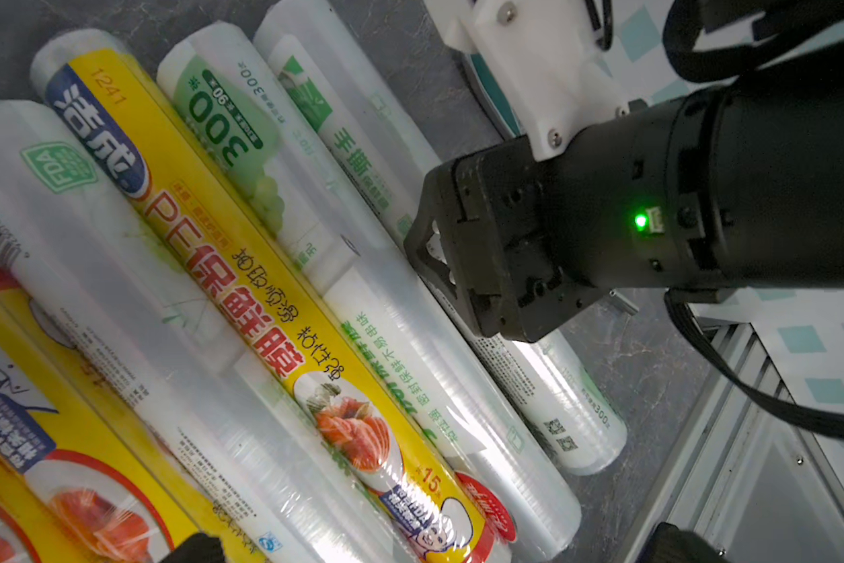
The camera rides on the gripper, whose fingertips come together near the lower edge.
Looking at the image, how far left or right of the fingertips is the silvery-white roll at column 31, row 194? 14.4 cm left or so.
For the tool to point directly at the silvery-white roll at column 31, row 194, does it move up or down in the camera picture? Up from the camera's view.
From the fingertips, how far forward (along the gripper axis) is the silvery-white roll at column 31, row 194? Around 9.9 cm to go.
